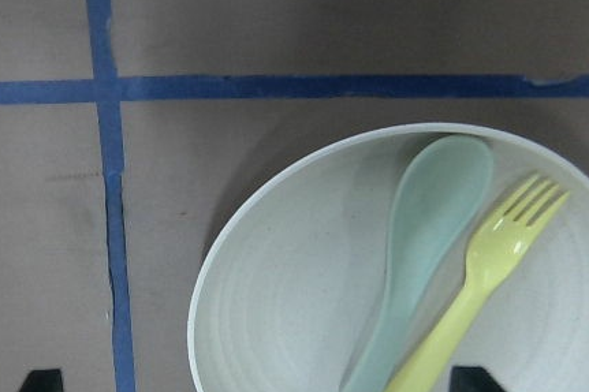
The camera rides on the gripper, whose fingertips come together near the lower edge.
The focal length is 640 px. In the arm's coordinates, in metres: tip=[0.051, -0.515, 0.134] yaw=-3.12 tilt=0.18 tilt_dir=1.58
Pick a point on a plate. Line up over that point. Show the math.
Plate: at (284, 303)
Spot straight below the gripper: (243, 221)
Gap right in the image ≈ 0.021 m
Gap up in the image ≈ -0.051 m
Image right, in the arm's axes = (cos(yaw), sin(yaw)) = (cos(-3.12), sin(-3.12)) = (-1.000, -0.022)
Image up, in the arm's axes = (-sin(yaw), cos(yaw)) = (0.022, -1.000)
Move = gap right · image right + gap up · image up = 0.021 · (-1.000, -0.022) + (-0.051) · (0.022, -1.000) = (-0.022, 0.051) m
Goal = tip + move = (0.051, -0.515) + (-0.022, 0.051) = (0.029, -0.464) m
Distance to move = √((-0.022)² + 0.051²) = 0.056 m
Lined up already (within 0.02 m)? 0.056 ≥ 0.02, so no
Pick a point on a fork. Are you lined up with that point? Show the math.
Fork: at (496, 246)
Spot straight below the gripper: (243, 221)
Gap right in the image ≈ 0.112 m
Gap up in the image ≈ -0.018 m
Image right, in the arm's axes = (cos(yaw), sin(yaw)) = (cos(-3.12), sin(-3.12)) = (-1.000, -0.022)
Image up, in the arm's axes = (-sin(yaw), cos(yaw)) = (0.022, -1.000)
Move = gap right · image right + gap up · image up = 0.112 · (-1.000, -0.022) + (-0.018) · (0.022, -1.000) = (-0.112, 0.016) m
Goal = tip + move = (0.051, -0.515) + (-0.112, 0.016) = (-0.061, -0.499) m
Distance to move = √((-0.112)² + 0.016²) = 0.113 m
Lined up (within 0.02 m)? 0.113 ≥ 0.02, so no
